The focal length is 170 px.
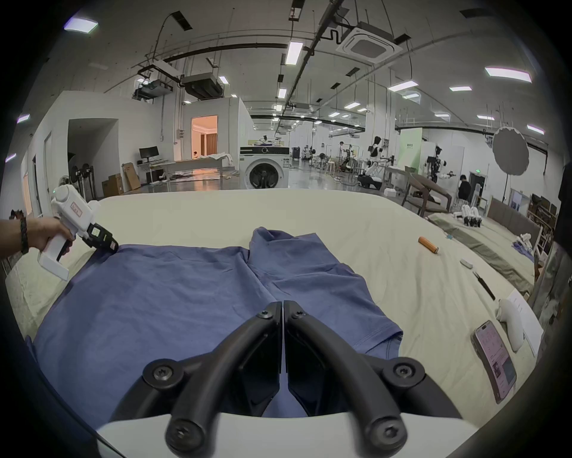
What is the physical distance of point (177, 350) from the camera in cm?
14.4

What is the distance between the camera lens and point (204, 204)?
25.40 inches

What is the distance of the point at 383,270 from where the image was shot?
30.3 cm

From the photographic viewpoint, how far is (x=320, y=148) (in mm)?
7328

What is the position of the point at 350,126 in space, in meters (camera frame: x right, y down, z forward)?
(3.138, -5.016, 6.939)

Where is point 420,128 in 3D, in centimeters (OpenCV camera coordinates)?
(382.6, -287.4, 322.7)

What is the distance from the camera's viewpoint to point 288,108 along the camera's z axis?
6.942m

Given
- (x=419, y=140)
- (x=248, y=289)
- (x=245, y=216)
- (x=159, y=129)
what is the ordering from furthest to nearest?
1. (x=159, y=129)
2. (x=419, y=140)
3. (x=245, y=216)
4. (x=248, y=289)

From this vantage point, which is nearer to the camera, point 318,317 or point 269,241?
point 318,317

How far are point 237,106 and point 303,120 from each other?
3201 mm

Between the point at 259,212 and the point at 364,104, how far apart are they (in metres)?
9.321

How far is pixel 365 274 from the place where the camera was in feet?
0.967

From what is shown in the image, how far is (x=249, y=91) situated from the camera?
6.667 metres

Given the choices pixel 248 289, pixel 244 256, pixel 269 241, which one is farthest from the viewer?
pixel 269 241

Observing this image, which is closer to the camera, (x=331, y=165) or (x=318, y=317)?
(x=318, y=317)

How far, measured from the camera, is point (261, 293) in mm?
243

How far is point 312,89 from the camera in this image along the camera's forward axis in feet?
21.730

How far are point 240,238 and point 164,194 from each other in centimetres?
76.8

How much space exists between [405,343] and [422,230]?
0.512 meters

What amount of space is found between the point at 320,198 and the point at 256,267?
1.931 ft

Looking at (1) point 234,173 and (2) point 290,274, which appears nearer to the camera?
(2) point 290,274

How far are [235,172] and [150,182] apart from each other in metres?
3.152

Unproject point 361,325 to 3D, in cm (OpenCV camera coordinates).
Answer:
(10.4, 13.2, 19.4)
